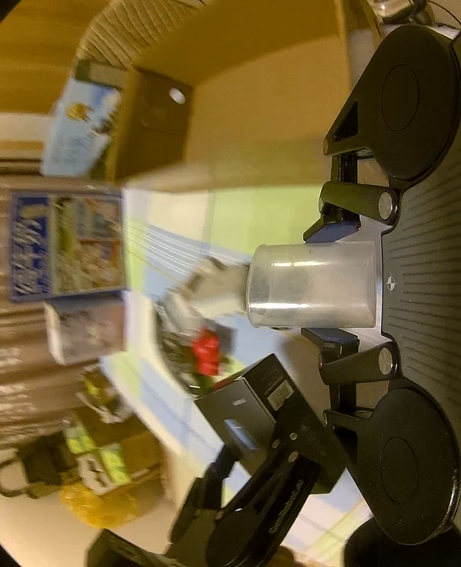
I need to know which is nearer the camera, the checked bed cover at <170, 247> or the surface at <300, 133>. surface at <300, 133>
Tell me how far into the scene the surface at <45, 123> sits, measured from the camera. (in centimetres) 49.9
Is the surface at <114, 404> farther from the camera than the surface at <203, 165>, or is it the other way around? surface at <114, 404>
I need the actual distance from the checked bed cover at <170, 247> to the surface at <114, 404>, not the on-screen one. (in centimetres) 105.9
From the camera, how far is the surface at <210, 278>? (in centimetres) 32.5
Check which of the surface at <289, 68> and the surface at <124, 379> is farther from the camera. surface at <124, 379>
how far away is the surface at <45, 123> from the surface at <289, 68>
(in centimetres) 71.0
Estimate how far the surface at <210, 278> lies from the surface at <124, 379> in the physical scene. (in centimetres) 52.2
